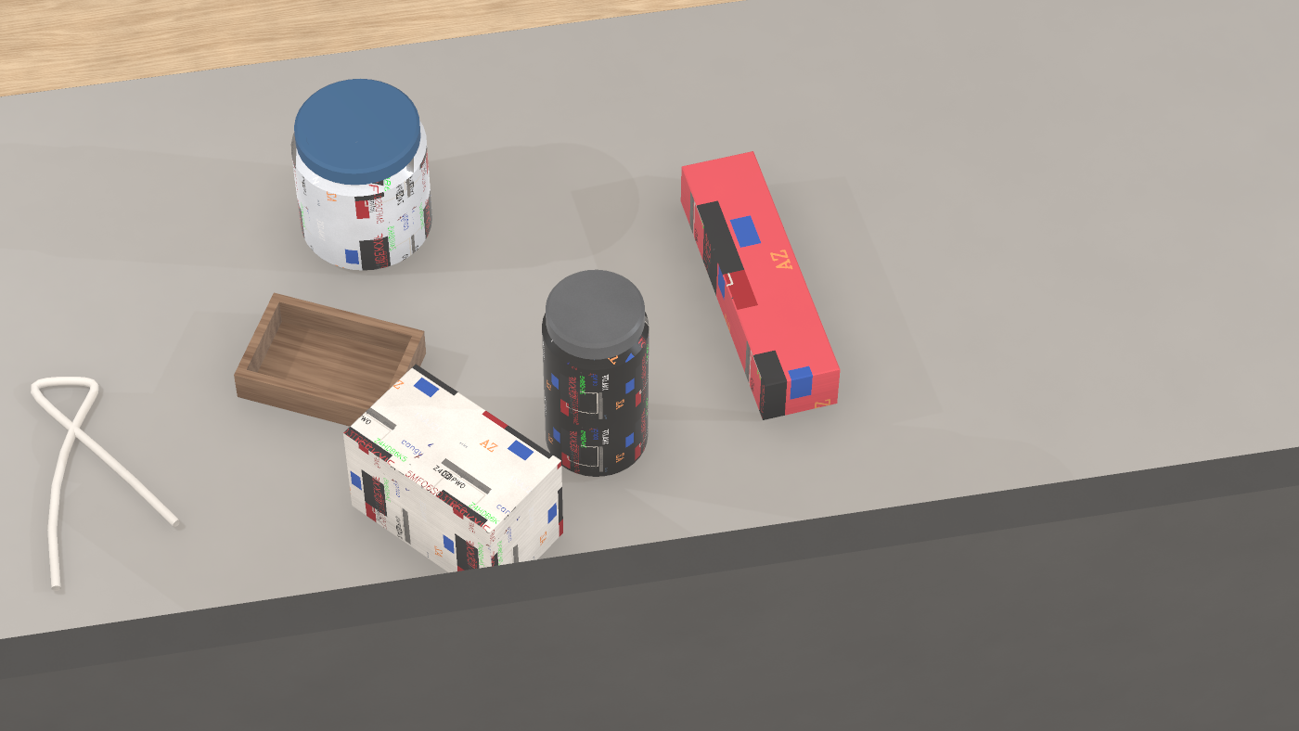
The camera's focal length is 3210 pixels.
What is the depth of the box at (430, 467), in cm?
196.8
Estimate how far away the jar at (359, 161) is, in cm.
207.3
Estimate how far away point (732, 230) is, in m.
2.065
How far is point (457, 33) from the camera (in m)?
3.205
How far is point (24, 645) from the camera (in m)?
1.362
